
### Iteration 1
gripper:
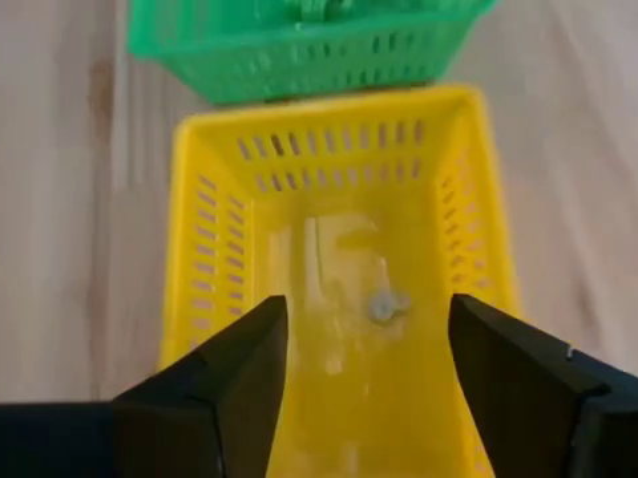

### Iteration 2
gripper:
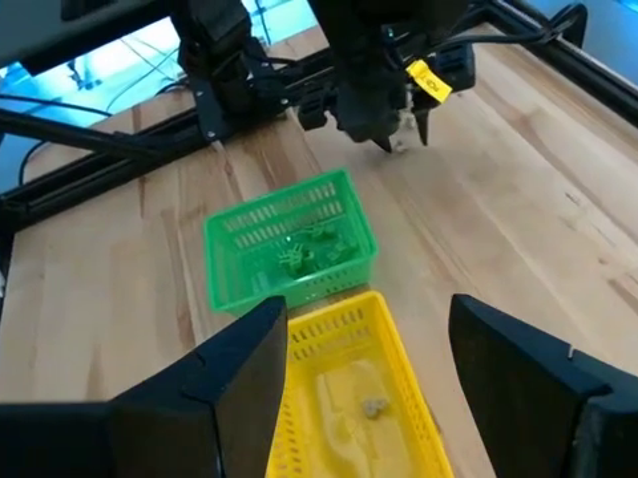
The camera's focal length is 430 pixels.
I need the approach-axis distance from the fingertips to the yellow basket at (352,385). 19.3 cm
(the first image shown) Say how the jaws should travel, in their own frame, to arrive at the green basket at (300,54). left 2.5 cm, then up 6.5 cm, then forward 10.3 cm
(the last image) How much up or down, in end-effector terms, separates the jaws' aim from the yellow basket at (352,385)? down 18.2 cm
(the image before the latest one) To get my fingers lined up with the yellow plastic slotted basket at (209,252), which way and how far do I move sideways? left 5.9 cm
